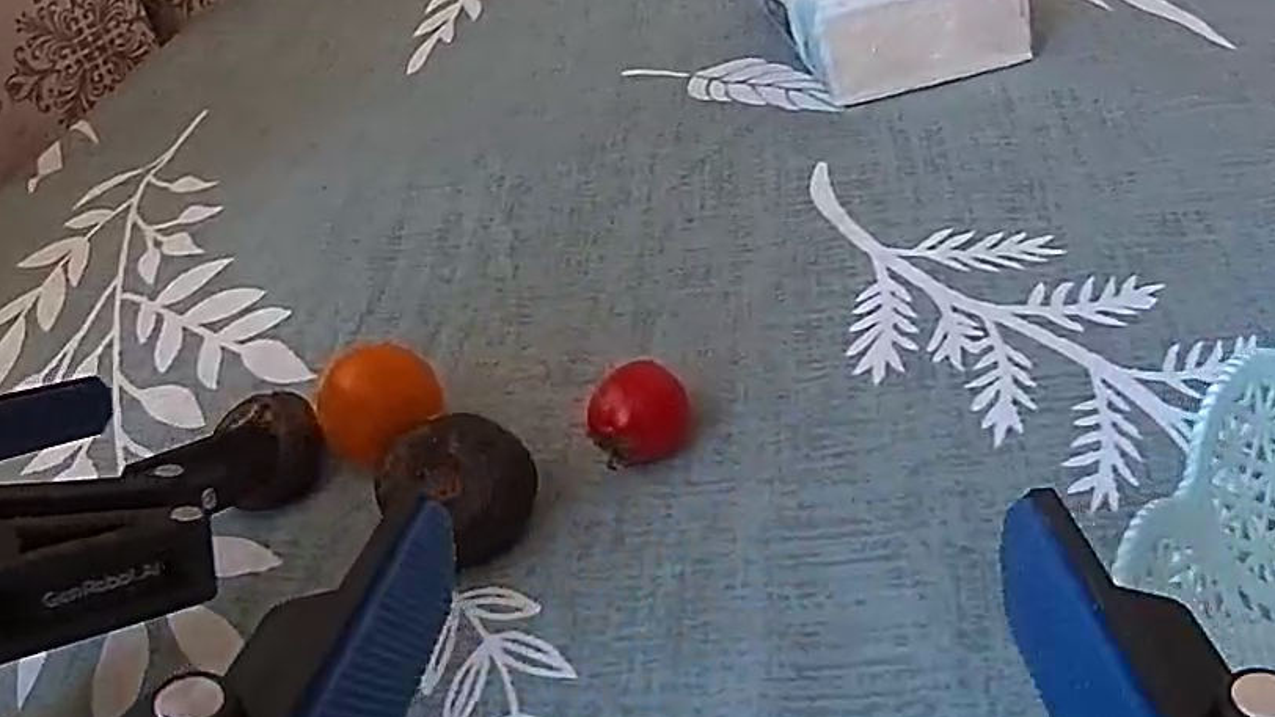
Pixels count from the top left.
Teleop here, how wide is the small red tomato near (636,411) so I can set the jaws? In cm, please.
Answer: 2.8 centimeters.
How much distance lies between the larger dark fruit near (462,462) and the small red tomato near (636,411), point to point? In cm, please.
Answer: 4.7 centimeters.
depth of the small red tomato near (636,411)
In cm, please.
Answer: 24.8 centimeters.
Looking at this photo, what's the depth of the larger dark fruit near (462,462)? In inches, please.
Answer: 9.2 inches.
